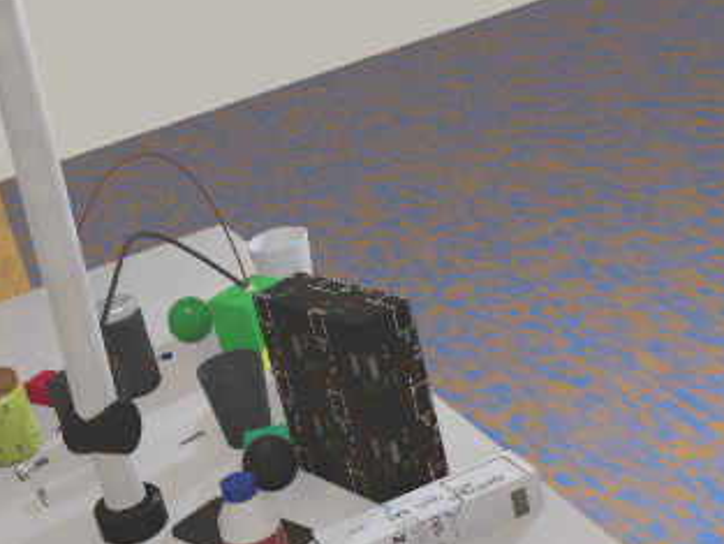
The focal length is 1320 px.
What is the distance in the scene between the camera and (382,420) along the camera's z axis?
3.863 ft

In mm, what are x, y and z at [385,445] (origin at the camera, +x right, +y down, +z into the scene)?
(20, 156, 1192)

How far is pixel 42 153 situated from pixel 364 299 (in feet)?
1.04

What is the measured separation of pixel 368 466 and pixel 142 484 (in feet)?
0.75

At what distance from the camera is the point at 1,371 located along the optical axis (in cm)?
149.1

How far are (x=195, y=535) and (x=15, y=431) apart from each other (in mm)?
334

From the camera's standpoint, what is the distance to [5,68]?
3.748ft

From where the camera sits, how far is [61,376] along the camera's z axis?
4.786ft

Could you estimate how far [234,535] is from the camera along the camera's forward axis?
1098 millimetres

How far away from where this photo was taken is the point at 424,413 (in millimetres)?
1209

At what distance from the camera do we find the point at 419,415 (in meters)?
1.21

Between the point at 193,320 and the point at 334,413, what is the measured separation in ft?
1.55

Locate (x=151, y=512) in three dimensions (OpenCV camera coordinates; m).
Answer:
(-0.203, 0.234, 1.265)

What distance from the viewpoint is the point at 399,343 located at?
1.18 m

